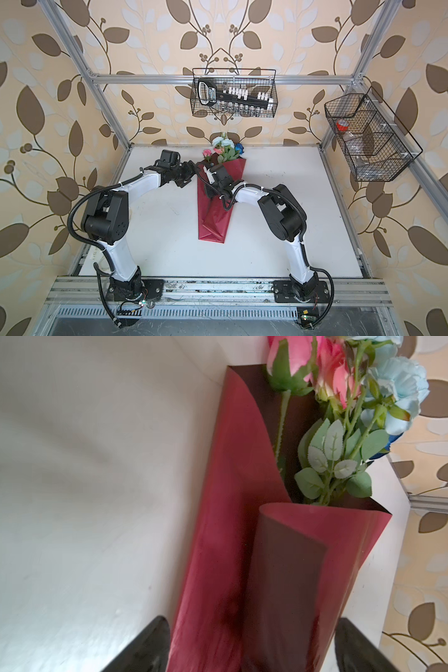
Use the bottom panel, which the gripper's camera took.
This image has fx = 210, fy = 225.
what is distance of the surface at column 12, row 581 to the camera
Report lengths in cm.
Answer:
Around 12.4 centimetres.
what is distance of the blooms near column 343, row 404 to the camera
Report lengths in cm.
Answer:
Around 21.0 centimetres.
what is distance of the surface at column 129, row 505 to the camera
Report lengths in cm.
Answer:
Around 15.1 centimetres.
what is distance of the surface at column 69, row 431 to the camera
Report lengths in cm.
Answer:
Around 13.1 centimetres.
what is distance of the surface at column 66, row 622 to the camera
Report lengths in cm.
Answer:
Around 13.8 centimetres.
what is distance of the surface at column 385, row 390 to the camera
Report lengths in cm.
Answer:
Around 19.3 centimetres.
